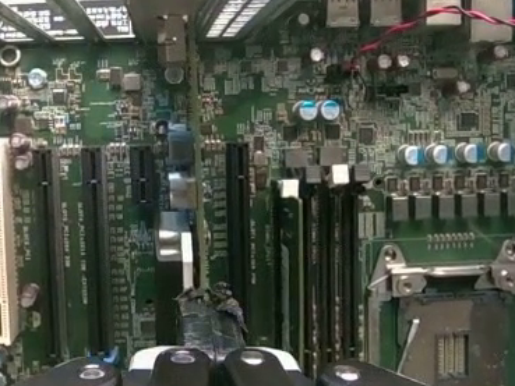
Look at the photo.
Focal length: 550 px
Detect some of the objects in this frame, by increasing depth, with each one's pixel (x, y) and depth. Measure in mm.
- black memory slot: [48, 229]; 231 mm
- black memory slot: [236, 166]; 233 mm
- black memory slot: [94, 172]; 234 mm
- black memory slot: [143, 162]; 235 mm
- black memory slot: [349, 291]; 241 mm

